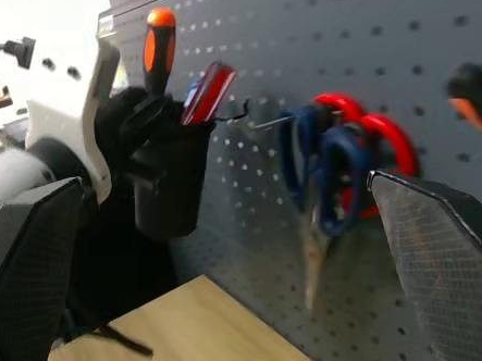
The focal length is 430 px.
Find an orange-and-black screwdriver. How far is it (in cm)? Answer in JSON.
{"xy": [159, 48], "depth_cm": 30.3}
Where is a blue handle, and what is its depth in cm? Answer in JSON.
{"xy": [341, 144], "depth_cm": 26.7}
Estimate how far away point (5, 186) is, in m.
0.228
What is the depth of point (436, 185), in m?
0.085
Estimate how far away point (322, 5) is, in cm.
27.8
